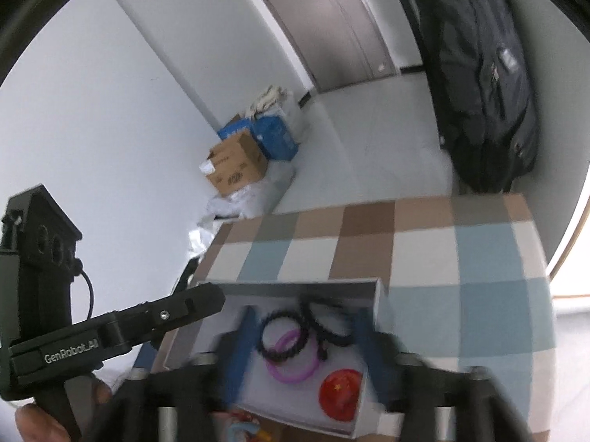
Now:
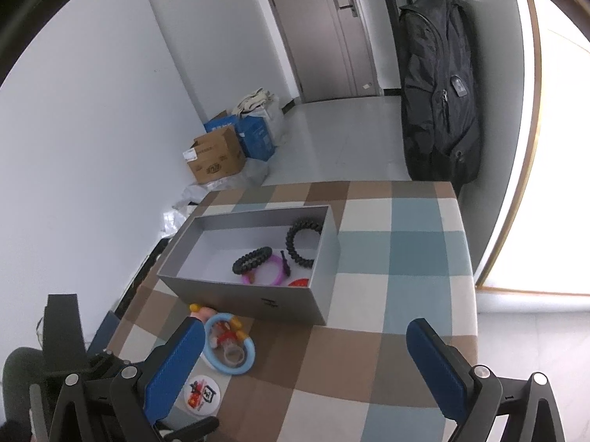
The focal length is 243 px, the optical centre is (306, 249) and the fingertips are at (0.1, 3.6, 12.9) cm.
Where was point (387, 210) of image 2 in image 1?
[450, 248]
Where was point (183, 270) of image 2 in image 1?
[197, 344]
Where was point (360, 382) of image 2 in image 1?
out of view
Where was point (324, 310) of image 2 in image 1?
[373, 423]
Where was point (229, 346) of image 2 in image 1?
out of view
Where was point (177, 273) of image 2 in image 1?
[190, 352]
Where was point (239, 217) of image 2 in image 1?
[256, 288]
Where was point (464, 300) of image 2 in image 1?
[545, 385]
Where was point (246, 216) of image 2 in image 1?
[265, 287]
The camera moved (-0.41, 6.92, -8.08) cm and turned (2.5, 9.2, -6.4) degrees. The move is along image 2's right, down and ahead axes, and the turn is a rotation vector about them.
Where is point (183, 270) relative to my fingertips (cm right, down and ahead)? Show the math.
Same point in image 1: (197, 344)
Lens distortion: too large to triangulate
Depth by eye ≈ 26.5 cm
Right of the camera ≈ -14.9 cm
Down from the camera ≈ 2.5 cm
From the fingertips = (right, down, depth) − fingertips = (-14.9, 2.5, 26.5) − (0.1, 3.6, 12.9) = (-15.0, -1.1, 13.6) cm
Is that point where the fingertips would close? no
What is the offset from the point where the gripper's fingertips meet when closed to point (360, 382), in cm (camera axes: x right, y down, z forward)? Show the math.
Same point in image 1: out of view, so can't triangulate
Depth by eye ≈ 16.7 cm
Right of the camera ≈ 4.2 cm
Down from the camera ≈ 10.5 cm
From the fingertips = (right, down, depth) − fingertips = (4.2, 10.5, 16.7) − (0.1, 3.6, 12.9) = (4.1, 6.9, 3.8) cm
Is that point where the fingertips would close? no
